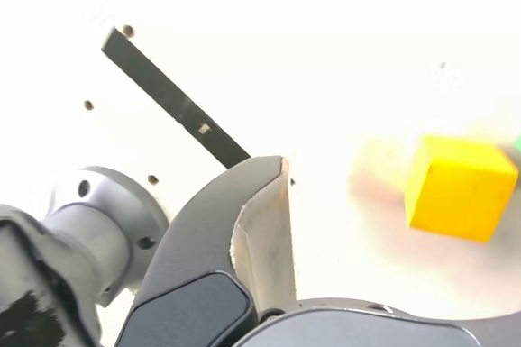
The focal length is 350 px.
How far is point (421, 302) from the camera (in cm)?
25.2
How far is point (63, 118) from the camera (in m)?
0.25
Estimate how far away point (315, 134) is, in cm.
21.5
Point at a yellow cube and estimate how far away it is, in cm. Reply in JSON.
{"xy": [461, 182], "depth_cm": 16.6}
